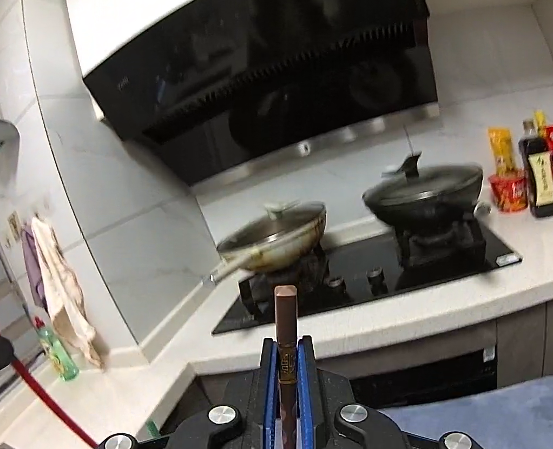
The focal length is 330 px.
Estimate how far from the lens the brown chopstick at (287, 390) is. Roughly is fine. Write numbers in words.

Eleven centimetres.

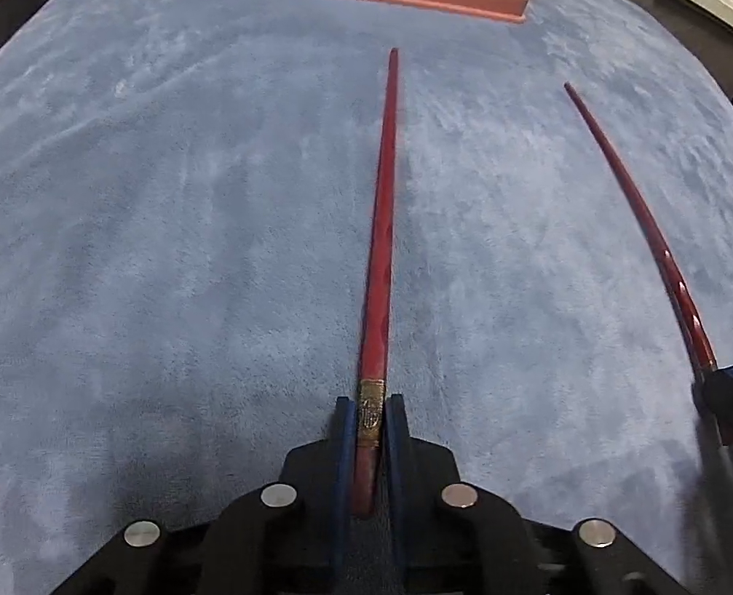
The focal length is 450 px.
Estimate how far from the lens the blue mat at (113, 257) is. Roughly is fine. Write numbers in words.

Fourteen centimetres.

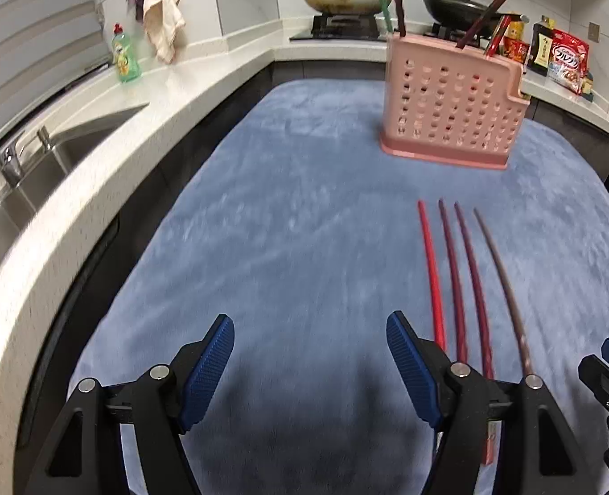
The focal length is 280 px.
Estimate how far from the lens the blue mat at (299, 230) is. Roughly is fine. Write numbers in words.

Twenty-four centimetres.

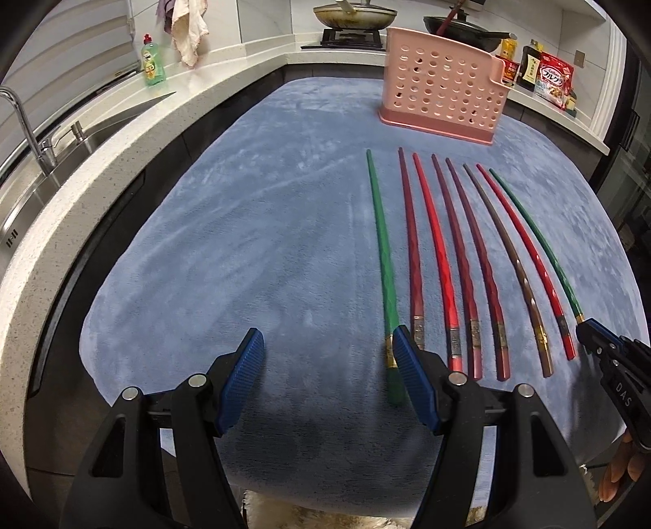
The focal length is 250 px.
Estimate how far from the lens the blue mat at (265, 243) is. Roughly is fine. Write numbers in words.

Eighteen centimetres.

